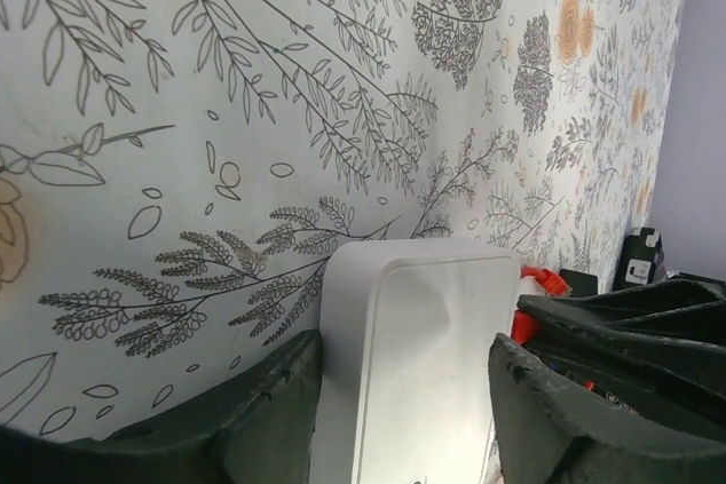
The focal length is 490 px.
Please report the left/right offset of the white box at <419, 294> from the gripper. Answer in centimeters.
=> Right 0.5 centimeters.
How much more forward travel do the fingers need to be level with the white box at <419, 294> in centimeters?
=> 0.6 centimeters.
